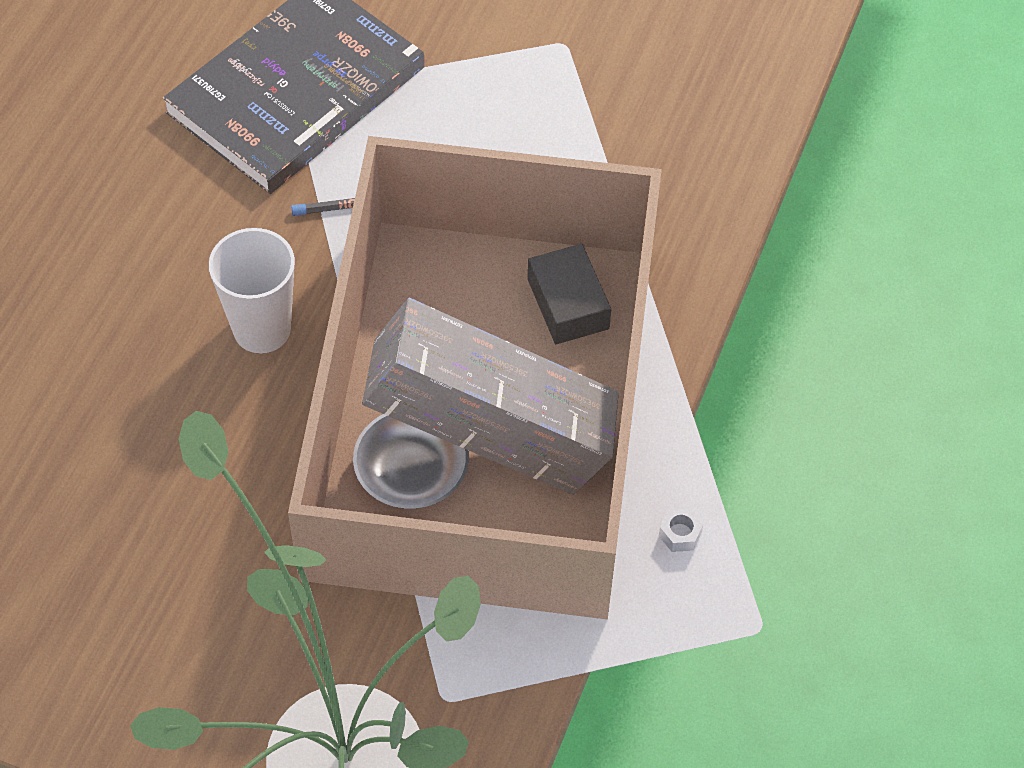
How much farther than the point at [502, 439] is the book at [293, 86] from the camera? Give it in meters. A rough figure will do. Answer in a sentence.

The book at [293, 86] is 0.3 m farther back.

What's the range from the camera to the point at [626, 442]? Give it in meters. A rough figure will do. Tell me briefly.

Looks like 1.7 m.

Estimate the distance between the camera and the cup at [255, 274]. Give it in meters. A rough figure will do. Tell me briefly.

About 1.9 m.

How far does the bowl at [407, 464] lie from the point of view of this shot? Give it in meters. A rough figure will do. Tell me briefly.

Somewhere near 1.8 m.

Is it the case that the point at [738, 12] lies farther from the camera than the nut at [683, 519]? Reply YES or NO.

YES

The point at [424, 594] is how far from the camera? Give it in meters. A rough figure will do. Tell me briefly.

Somewhere near 1.8 m.

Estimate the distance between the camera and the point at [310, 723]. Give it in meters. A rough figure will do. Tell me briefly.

About 1.6 m.

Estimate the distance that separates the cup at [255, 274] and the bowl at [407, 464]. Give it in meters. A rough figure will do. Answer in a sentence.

I'd say 0.2 m.

